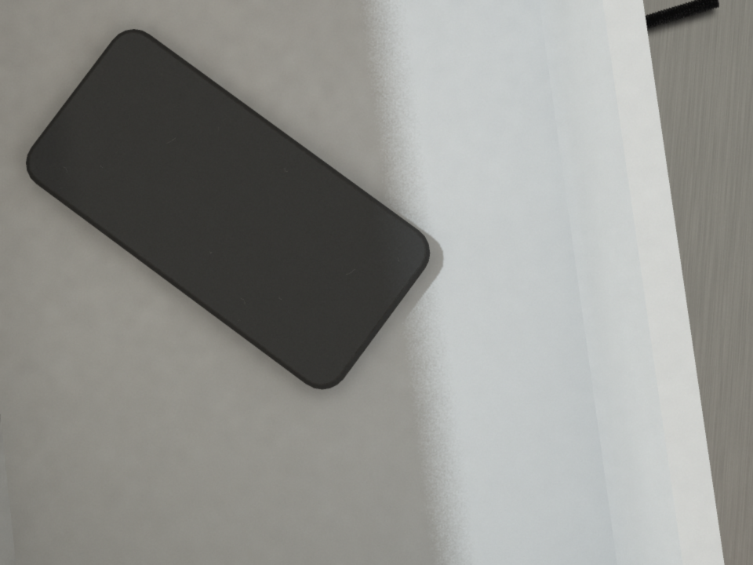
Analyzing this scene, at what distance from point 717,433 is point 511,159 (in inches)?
5.39

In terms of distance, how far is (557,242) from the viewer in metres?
0.727

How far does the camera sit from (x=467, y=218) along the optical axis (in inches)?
28.73

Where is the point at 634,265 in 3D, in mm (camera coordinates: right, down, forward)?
(74, -5, 521)

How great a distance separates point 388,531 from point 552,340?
10.0 centimetres

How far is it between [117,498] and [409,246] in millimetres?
154

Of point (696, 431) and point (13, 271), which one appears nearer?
point (696, 431)

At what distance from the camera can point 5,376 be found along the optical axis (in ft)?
2.399

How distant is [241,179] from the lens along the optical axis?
28.61 inches

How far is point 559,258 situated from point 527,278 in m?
0.015

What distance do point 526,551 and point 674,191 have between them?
0.156 meters

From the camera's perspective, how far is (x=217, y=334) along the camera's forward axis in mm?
729

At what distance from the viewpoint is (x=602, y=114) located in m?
0.556

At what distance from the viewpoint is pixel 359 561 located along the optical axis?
2.357 feet

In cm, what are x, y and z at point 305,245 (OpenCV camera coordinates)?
(-2.8, -1.5, 72.3)

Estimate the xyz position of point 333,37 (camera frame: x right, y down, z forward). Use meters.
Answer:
(-0.017, -0.100, 0.739)

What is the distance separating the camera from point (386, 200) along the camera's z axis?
732 millimetres

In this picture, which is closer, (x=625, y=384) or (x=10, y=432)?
(x=625, y=384)

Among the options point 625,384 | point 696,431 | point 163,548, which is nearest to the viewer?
point 696,431

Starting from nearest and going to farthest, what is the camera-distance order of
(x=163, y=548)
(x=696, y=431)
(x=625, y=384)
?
(x=696, y=431) < (x=625, y=384) < (x=163, y=548)

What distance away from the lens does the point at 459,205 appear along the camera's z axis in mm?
730

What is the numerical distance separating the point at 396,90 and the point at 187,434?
0.162 metres
